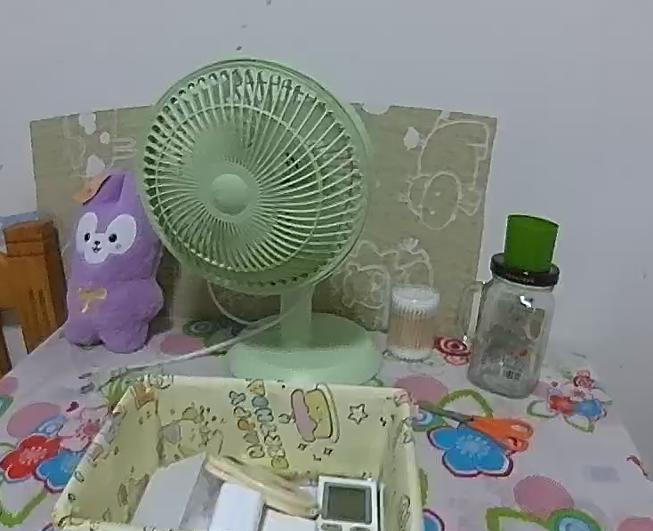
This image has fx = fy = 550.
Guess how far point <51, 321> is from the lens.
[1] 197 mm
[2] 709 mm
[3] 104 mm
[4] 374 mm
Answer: 2
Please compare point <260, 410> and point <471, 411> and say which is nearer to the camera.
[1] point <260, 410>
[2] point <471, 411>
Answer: 1
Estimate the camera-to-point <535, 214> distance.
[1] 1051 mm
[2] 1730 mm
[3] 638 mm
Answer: 3
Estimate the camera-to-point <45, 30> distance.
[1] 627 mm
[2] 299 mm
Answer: 1
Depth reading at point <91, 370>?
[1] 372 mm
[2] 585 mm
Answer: 2
